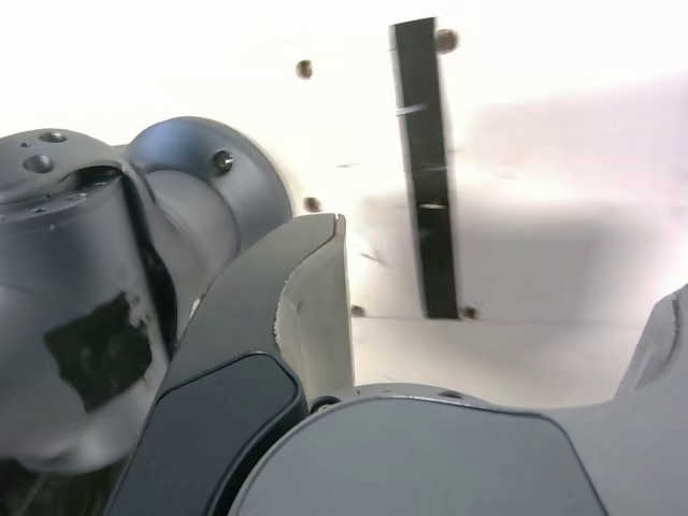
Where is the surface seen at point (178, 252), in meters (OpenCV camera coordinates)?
(-0.068, -0.003, 0.175)

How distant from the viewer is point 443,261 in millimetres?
219

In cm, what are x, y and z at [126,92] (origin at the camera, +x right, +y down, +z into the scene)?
(-11.6, -8.9, 22.4)

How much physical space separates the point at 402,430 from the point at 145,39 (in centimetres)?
22.6

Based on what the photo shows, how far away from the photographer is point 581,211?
18.7 centimetres

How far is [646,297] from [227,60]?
0.23 metres

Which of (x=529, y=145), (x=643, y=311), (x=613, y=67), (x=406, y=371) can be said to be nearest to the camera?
(x=613, y=67)

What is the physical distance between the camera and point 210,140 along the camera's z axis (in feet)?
0.68

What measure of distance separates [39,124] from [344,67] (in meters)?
0.20

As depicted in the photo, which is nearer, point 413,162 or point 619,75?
point 619,75

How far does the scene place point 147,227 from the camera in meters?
0.16

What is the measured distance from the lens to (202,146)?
20.9 centimetres

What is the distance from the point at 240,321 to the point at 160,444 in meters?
0.03

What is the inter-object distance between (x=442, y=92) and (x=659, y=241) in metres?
0.12

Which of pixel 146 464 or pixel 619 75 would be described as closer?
pixel 146 464

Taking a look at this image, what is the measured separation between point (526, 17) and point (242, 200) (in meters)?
0.15

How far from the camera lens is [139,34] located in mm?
207

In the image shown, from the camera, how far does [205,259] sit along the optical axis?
0.19 meters

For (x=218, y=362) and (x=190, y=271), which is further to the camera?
(x=190, y=271)

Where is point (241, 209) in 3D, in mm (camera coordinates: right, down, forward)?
(-51, -25, 215)

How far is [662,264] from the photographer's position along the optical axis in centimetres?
18.9

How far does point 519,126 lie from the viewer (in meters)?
0.18

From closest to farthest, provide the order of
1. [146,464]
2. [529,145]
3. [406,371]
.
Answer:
[146,464] → [529,145] → [406,371]
